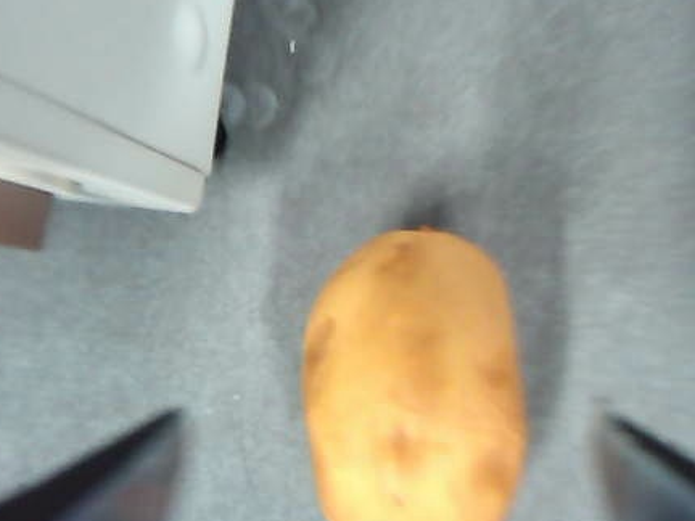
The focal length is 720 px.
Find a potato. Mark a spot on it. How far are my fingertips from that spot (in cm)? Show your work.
Where the fingertips would meet: at (399, 425), depth ≈ 13.4 cm
Potato: at (411, 367), depth ≈ 18.7 cm
Forward = object depth - fingertip depth = 18.7 - 13.4 = 5.3 cm
Right of the fingertips ≈ 0.3 cm
Down from the fingertips ≈ -0.5 cm
Total distance = sqrt(forward^2 + right^2 + down^2) = sqrt(5.3^2 + 0.3^2 + (-0.5)^2) = 5.3 cm
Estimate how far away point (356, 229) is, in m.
0.247
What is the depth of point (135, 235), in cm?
26.2
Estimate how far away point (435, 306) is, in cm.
19.1
